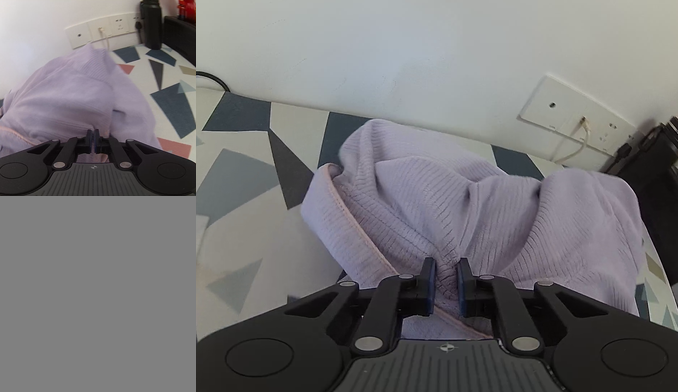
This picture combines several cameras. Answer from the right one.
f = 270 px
depth to the spot at x=503, y=112:
0.416 metres.
shallower of the spot at x=667, y=146 and the wall at pixel x=409, y=34:
The wall at pixel x=409, y=34.
the spot at x=303, y=17 z distance from camera:
0.256 metres.
the garment at pixel x=445, y=207 camera distance:
0.151 metres.
real distance the wall at pixel x=409, y=34 to the spot at x=303, y=17:
0.146 metres.
the spot at x=524, y=115 distance to camera:
0.424 metres.
range offset the spot at x=588, y=155 behind the spot at x=444, y=125:
0.088 metres.
